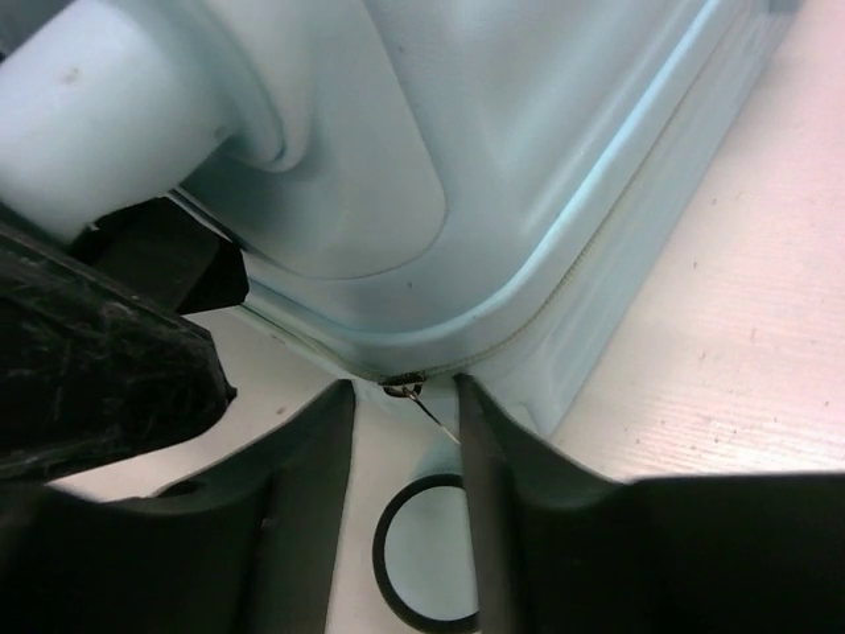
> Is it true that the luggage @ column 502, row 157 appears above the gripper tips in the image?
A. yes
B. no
A
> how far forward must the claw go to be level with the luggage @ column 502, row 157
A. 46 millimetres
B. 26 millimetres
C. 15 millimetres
C
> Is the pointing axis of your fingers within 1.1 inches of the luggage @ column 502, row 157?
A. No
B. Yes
A
